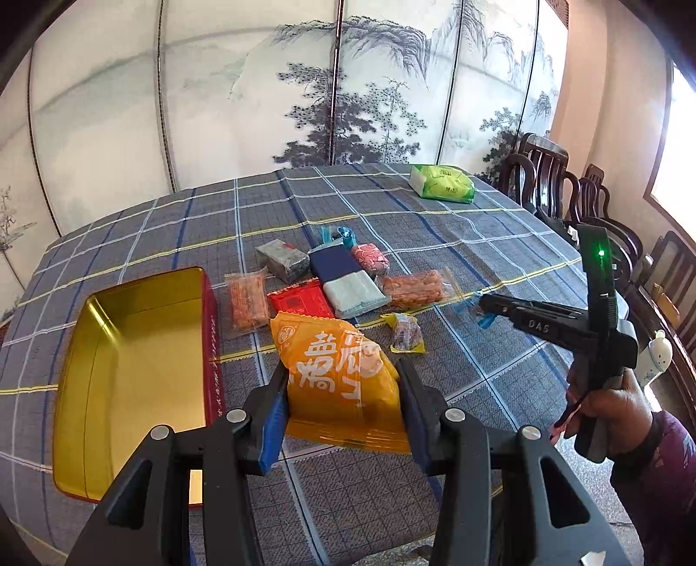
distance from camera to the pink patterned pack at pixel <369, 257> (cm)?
about 33.0 cm
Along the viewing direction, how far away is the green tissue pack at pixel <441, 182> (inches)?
about 20.4 in
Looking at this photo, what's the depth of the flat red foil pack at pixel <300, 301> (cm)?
about 28.6 cm
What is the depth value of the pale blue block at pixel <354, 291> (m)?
about 0.295 m
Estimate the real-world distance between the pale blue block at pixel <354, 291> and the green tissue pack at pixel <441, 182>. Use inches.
about 15.1 in
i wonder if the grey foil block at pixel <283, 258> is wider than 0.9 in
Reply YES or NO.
YES
